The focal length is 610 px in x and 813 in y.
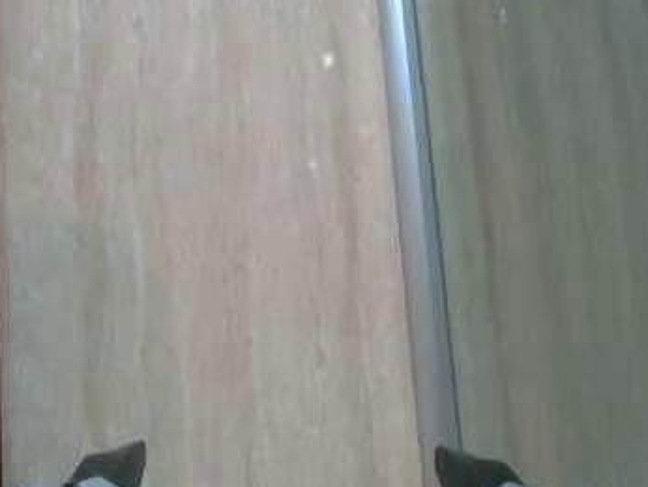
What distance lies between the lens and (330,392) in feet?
2.225

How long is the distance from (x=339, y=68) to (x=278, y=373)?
0.984ft

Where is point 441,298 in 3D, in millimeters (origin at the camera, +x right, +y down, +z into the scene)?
(136, 51, 747)

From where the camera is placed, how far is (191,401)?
0.583 m

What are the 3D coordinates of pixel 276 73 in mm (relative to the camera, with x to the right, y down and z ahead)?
(-59, -147, 707)

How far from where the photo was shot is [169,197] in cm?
60.5

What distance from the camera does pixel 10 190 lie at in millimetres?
518

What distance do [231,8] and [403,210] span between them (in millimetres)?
279

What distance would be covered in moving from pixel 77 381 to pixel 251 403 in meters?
0.178

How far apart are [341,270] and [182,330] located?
0.206 metres

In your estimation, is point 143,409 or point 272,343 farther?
point 272,343

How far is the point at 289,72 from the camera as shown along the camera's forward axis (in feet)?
2.357

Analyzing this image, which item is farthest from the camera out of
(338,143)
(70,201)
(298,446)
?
(338,143)

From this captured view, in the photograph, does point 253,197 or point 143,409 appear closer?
point 143,409

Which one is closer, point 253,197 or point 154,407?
point 154,407

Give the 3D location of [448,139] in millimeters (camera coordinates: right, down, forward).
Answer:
(150, -96, 775)

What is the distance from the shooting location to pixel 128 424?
544 millimetres

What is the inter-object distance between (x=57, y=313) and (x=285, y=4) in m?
0.387

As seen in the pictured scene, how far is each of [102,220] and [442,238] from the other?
1.335 ft

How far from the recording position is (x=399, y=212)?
0.774 meters

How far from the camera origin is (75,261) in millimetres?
541

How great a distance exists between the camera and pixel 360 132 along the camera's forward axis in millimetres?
763

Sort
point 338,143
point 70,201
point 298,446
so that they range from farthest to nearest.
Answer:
1. point 338,143
2. point 298,446
3. point 70,201
